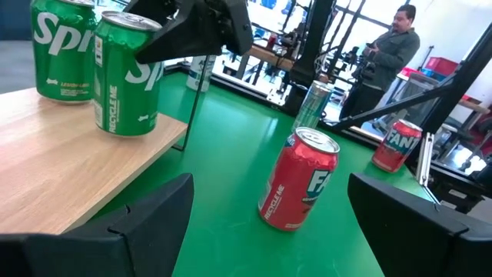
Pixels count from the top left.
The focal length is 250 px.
If some code reports x(the green Sprite can at (127, 79)) < x(the red can at (308, 158)) for this photo, which way across the image, right or left, does its x-axis run?
right

Which word wrongly describes where the green Sprite can at (127, 79) is relative to the red can at (308, 158), left or right?
right

